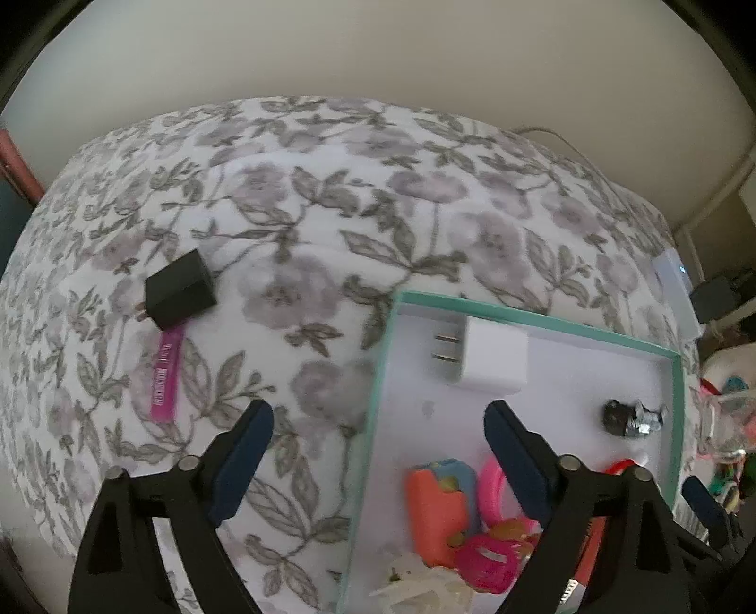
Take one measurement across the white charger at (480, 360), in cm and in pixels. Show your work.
Real span ≈ 4.1 cm
Endpoints: (475, 389), (489, 320)
Apparent span = √((489 − 475)² + (389 − 320)²) = 70 px
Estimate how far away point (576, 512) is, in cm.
4.6
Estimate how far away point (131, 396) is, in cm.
16.1
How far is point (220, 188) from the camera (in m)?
0.226
